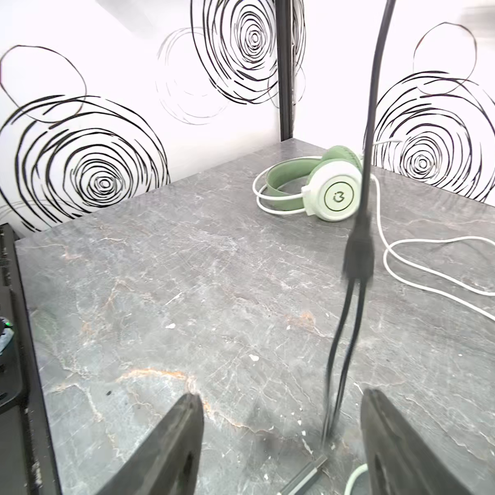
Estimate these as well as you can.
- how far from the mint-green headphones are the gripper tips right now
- 403 mm.
